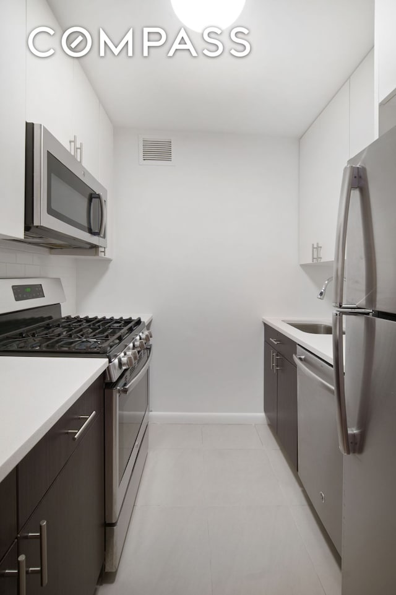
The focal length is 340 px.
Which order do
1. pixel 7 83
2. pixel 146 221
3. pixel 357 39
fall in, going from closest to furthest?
pixel 7 83 < pixel 357 39 < pixel 146 221

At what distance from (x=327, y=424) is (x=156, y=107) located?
230 centimetres

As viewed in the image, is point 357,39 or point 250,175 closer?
point 357,39

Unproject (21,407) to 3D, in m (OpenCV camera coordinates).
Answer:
(-0.41, 0.26, 0.78)

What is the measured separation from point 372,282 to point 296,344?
115 cm

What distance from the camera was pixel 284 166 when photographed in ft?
9.36

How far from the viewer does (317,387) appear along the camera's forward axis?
1550 mm

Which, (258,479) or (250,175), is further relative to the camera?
(250,175)

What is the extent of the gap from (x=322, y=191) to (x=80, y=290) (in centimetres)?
202

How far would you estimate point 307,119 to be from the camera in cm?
254

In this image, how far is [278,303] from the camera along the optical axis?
2.89 m

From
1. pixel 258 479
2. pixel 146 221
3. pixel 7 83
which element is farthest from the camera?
pixel 146 221

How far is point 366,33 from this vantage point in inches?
65.0

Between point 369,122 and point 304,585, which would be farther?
point 369,122

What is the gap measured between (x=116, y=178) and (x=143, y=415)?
6.23 feet

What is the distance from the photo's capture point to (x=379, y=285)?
2.73ft

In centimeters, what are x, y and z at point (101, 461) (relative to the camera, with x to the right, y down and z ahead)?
(-36, 62, 127)

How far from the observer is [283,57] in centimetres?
186

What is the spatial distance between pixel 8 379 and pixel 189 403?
2.05 m

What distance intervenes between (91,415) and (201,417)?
6.23 feet

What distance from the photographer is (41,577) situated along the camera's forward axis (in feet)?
2.39

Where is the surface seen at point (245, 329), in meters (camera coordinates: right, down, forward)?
(0.41, 0.27, 2.88)

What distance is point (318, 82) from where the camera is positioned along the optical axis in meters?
2.08
